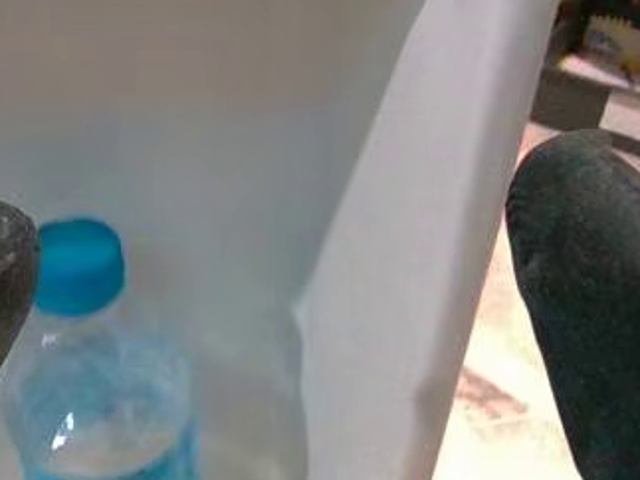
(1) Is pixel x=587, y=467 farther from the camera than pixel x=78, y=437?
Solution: no
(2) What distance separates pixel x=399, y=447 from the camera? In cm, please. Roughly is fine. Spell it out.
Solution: twenty-two centimetres
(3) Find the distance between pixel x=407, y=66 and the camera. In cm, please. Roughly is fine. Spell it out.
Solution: seventeen centimetres
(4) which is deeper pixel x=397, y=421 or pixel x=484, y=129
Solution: pixel x=397, y=421
